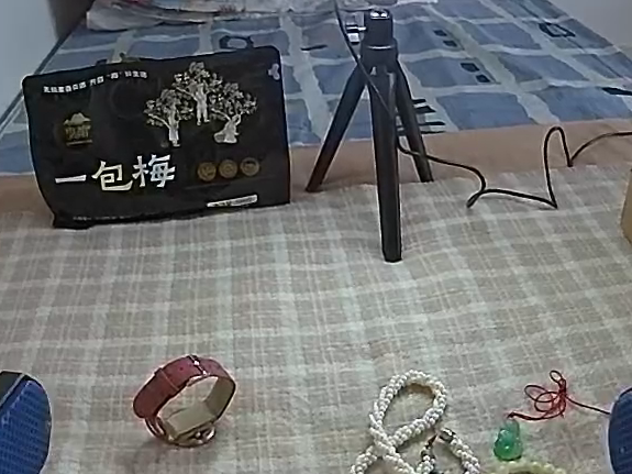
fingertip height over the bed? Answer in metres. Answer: approx. 0.234 m
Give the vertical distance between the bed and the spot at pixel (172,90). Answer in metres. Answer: approx. 0.120 m
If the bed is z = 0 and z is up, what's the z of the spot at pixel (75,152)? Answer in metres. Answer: approx. 0.075 m
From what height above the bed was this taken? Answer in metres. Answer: approx. 0.328 m
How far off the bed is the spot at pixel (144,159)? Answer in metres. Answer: approx. 0.062 m
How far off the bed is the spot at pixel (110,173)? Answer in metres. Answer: approx. 0.053 m
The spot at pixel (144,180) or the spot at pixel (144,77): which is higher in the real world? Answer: the spot at pixel (144,77)
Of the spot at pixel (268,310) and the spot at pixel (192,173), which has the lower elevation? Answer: the spot at pixel (268,310)
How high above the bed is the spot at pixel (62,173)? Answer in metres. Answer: approx. 0.058 m
